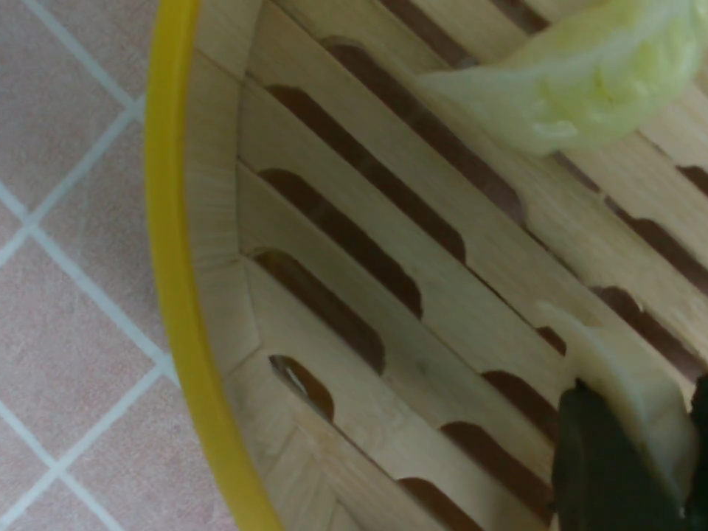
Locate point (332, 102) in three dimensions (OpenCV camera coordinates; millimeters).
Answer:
(-4, -33, 139)

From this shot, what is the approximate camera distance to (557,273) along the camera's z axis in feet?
0.437

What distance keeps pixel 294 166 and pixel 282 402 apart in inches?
1.98

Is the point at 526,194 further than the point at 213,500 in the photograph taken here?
No

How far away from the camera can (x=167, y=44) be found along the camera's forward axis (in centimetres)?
11.8

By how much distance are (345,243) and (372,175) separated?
0.050 ft

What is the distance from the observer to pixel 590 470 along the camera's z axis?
8.6 centimetres

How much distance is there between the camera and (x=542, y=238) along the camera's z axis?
5.24 inches

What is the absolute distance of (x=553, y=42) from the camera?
0.381 ft

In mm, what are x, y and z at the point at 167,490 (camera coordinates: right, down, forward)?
(-48, 58, 175)

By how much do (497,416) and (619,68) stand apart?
73 mm

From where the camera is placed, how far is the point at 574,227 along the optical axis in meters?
0.132

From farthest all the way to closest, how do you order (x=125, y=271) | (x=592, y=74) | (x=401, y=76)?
(x=125, y=271), (x=401, y=76), (x=592, y=74)

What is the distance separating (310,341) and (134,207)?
0.062 metres

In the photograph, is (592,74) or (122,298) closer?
(592,74)

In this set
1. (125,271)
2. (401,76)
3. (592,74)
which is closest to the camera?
(592,74)

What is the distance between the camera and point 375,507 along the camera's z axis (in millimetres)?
149

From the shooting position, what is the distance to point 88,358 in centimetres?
17.5

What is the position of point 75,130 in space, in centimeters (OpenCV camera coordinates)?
(-6.9, -3.3, 17.1)

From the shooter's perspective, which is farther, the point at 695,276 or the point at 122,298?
the point at 122,298

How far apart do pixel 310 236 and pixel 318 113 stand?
0.025 meters

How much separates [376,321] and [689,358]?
65mm

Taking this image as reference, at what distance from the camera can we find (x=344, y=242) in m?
0.141
